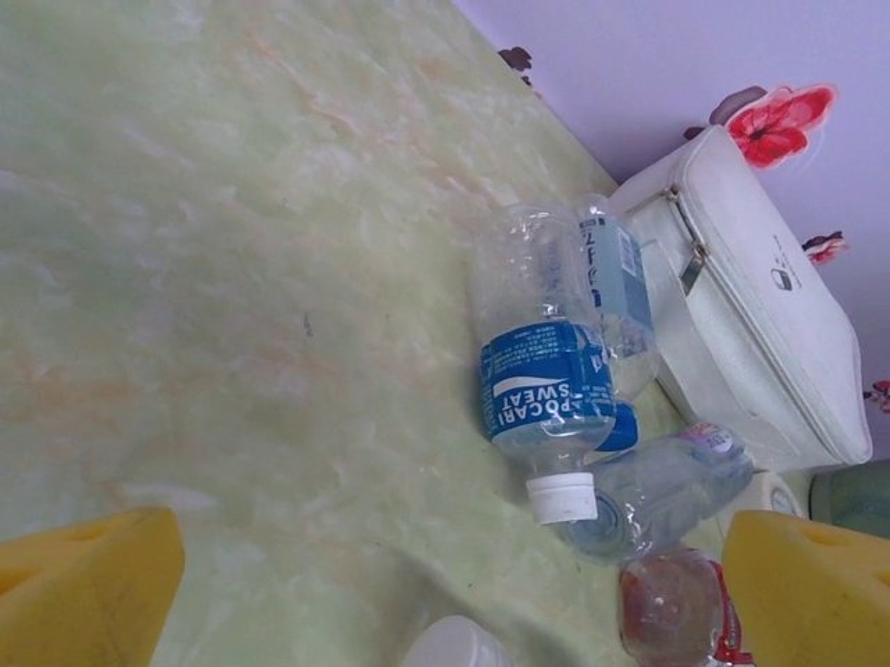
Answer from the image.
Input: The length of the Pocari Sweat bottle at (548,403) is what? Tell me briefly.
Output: Estimated 6 in.
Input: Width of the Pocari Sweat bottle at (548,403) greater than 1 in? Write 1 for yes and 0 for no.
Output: 1
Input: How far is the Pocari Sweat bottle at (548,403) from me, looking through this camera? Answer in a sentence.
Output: I'd say 10 in.
